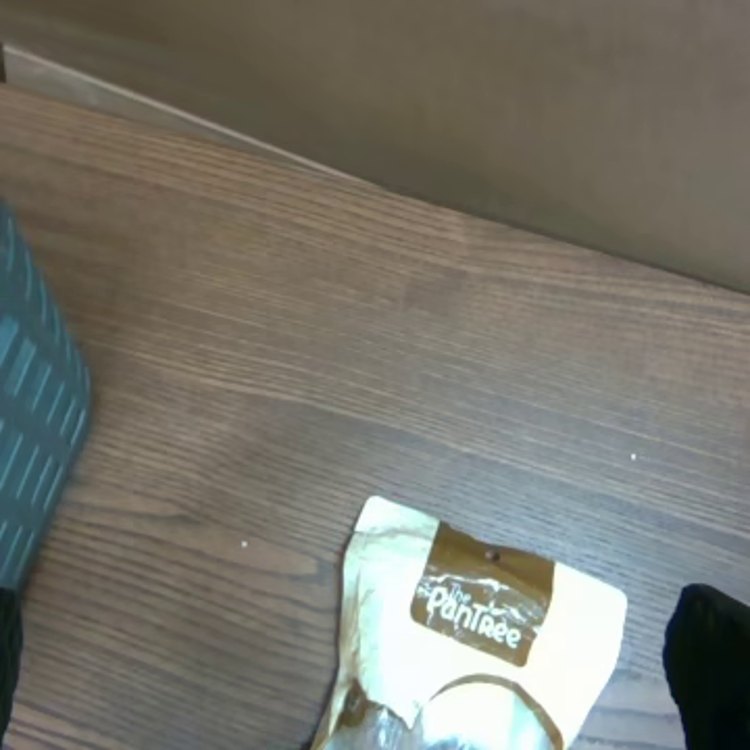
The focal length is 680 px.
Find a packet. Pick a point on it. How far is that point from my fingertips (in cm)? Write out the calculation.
Where the fingertips would meet: at (328, 616), depth: about 9.5 cm
Packet: at (480, 632), depth: about 35.9 cm
Forward = object depth - fingertip depth = 35.9 - 9.5 = 26.4 cm
Right of the fingertips: about 7.8 cm
Down from the fingertips: about 10.2 cm
Straight-line distance = sqrt(forward^2 + right^2 + down^2) = sqrt(26.4^2 + 7.8^2 + 10.2^2) = 29.4 cm
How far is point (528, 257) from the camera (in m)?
0.463
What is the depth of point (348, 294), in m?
0.451
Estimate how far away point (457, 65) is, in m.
0.381
